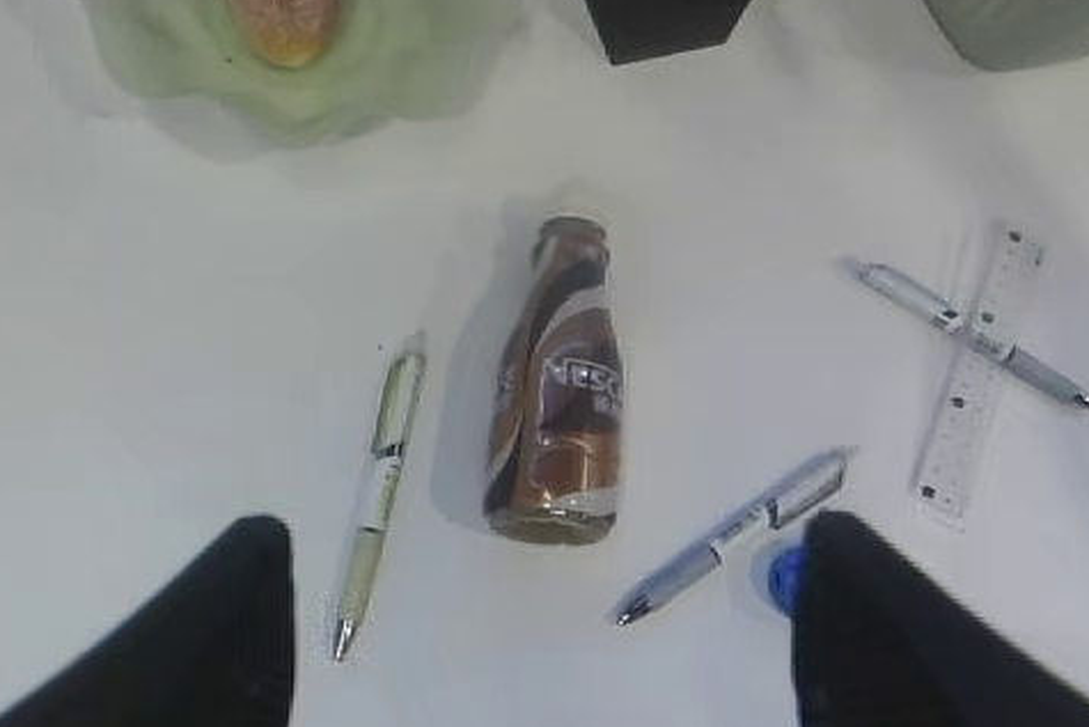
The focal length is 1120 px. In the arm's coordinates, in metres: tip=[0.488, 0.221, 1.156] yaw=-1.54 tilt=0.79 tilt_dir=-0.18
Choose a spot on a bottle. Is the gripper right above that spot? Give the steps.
Bottle: pixel (558, 391)
Going straight down, the gripper lands at: (342, 725)
Gap right in the image: about 0.078 m
Gap up in the image: about 0.130 m
Image right, in the arm's axes = (cos(yaw), sin(yaw)) = (cos(-1.54), sin(-1.54)) = (0.031, -1.000)
Image up, in the arm's axes = (-sin(yaw), cos(yaw)) = (1.000, 0.031)
Move = gap right * image right + gap up * image up = 0.078 * (0.031, -1.000) + 0.130 * (1.000, 0.031) = (0.132, -0.074) m
Goal = tip + move = (0.488, 0.221) + (0.132, -0.074) = (0.620, 0.147) m
Distance to move = sqrt(0.132^2 + (-0.074)^2) = 0.151 m
Lined up (within 0.02 m)? 0.151 >= 0.02, so no
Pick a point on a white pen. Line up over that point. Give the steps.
White pen: pixel (817, 478)
Going straight down, the gripper lands at: (342, 725)
Gap right in the image: about 0.215 m
Gap up in the image: about 0.111 m
Image right, in the arm's axes = (cos(yaw), sin(yaw)) = (cos(-1.54), sin(-1.54)) = (0.031, -1.000)
Image up, in the arm's axes = (-sin(yaw), cos(yaw)) = (1.000, 0.031)
Move = gap right * image right + gap up * image up = 0.215 * (0.031, -1.000) + 0.111 * (1.000, 0.031) = (0.118, -0.212) m
Goal = tip + move = (0.488, 0.221) + (0.118, -0.212) = (0.606, 0.009) m
Distance to move = sqrt(0.118^2 + (-0.212)^2) = 0.243 m
Lined up before moving (within 0.02 m)? 0.243 >= 0.02, so no
